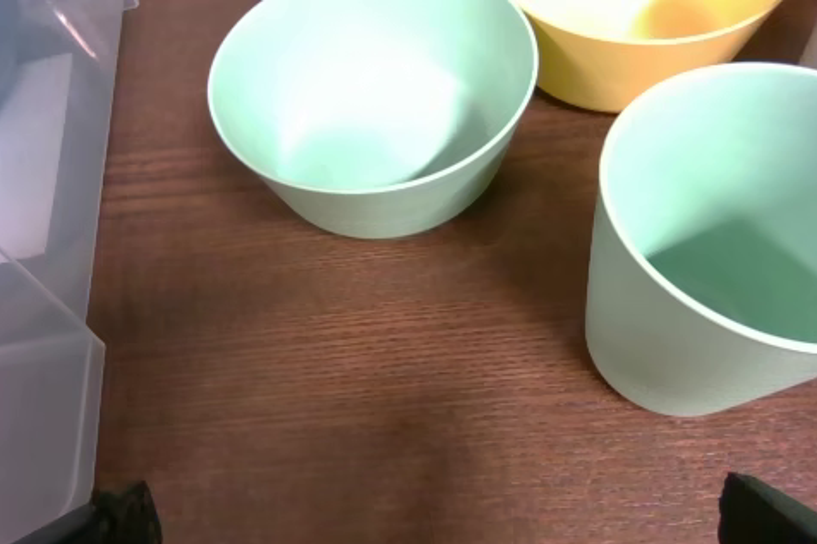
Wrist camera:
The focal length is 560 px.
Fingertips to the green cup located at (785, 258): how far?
13.9 centimetres
